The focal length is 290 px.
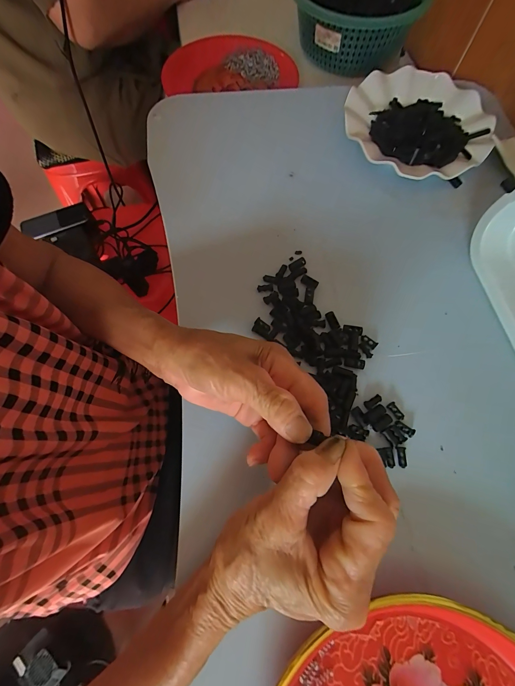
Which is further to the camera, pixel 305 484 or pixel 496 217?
pixel 496 217

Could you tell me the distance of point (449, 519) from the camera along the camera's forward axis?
234 millimetres

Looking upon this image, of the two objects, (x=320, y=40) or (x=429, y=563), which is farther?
(x=320, y=40)

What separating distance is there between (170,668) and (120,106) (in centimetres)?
91.2

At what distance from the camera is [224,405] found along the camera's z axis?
222mm

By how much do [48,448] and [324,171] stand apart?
425 mm

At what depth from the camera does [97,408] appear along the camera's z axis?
0.277 m

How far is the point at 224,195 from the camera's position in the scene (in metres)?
0.506

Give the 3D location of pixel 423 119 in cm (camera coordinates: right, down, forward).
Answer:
(19.9, -27.0, 34.9)

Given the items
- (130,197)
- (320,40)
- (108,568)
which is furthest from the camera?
(130,197)

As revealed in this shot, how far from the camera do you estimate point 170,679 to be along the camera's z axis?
0.157m

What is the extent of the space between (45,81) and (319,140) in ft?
1.985

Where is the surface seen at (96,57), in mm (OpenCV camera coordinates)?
(-328, -582, 590)

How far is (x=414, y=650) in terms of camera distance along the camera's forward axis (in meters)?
0.201

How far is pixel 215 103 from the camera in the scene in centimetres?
40.2

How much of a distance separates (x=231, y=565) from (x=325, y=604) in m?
0.050

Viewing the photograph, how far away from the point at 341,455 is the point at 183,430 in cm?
14.8

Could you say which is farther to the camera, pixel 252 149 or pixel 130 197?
pixel 130 197

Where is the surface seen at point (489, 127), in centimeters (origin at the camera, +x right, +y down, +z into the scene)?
(27.6, -25.5, 34.3)

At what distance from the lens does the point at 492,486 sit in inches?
9.58

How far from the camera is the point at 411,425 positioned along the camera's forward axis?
10.03 inches

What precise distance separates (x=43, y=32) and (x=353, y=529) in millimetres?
903

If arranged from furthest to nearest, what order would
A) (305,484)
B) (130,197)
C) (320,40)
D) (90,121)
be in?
(130,197)
(90,121)
(320,40)
(305,484)
